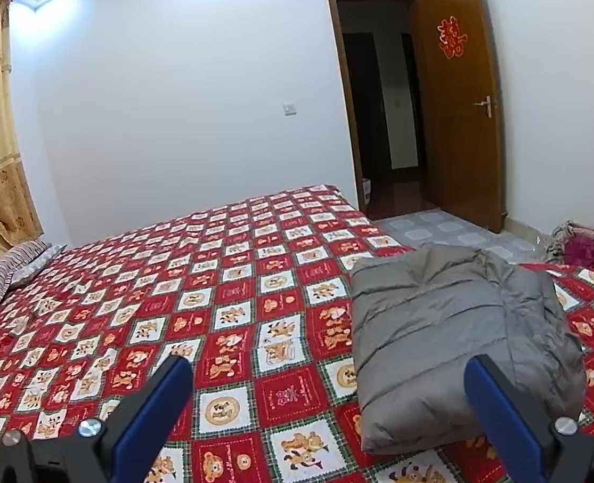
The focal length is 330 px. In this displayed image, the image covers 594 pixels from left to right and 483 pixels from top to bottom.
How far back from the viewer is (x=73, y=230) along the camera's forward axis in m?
2.181

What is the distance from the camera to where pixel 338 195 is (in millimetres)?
1293

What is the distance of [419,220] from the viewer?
2.633m

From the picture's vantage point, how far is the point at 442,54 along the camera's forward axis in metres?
2.112

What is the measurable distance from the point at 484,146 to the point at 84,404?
254.4 cm

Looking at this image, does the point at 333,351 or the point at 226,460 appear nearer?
the point at 226,460

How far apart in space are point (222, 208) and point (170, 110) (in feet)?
3.977

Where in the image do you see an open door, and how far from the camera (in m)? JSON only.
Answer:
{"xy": [458, 98], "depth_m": 2.139}

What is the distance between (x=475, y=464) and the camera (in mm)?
227

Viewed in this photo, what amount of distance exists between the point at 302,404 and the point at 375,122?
4.017 meters

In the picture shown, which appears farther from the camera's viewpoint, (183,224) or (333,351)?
(183,224)

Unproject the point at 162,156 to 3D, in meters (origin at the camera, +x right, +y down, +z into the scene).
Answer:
(-0.985, -0.627, 2.201)

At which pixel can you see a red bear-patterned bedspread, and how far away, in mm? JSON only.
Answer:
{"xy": [229, 306], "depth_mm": 633}

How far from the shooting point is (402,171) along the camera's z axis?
160.63 inches

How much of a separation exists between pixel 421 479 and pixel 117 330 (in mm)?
642

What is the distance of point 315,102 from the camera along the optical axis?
7.582 feet

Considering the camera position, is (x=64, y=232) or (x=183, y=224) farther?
(x=64, y=232)

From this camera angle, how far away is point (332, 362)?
1.375 ft

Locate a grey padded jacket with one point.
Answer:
(453,344)

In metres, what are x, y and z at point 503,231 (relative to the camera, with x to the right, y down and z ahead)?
(1.550, -0.104, 2.121)
